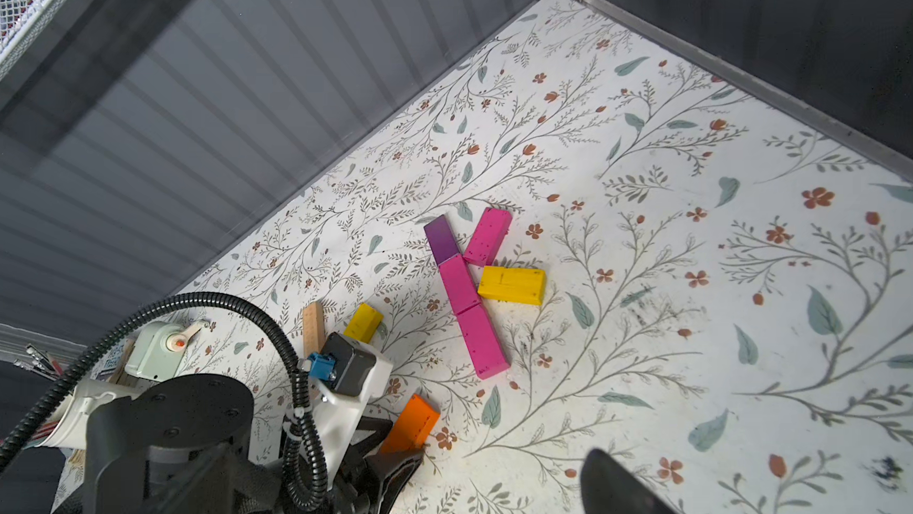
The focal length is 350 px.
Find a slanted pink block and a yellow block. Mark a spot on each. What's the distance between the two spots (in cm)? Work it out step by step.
Slanted pink block: pixel (456, 277), depth ≈ 37.5 cm
Yellow block: pixel (509, 283), depth ≈ 34.1 cm
Gap across the image ≈ 4.6 cm
Depth gap = 37.5 − 34.1 = 3.4 cm
Total distance = √(gap across the image² + depth gap²) = √(4.6² + 3.4²) = 5.7 cm
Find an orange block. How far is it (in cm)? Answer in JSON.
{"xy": [418, 419], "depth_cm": 33.0}
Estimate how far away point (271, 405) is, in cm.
45.5
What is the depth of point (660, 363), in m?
0.265
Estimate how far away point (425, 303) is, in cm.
40.0
